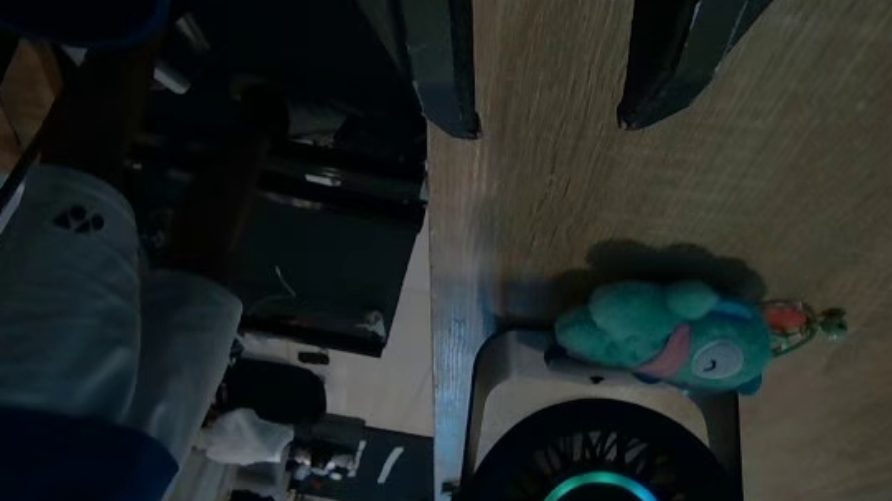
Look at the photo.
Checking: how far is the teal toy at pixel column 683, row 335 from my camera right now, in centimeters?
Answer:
27.6 centimeters from the camera.
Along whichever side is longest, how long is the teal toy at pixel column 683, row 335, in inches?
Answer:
It comes to about 3.4 inches.
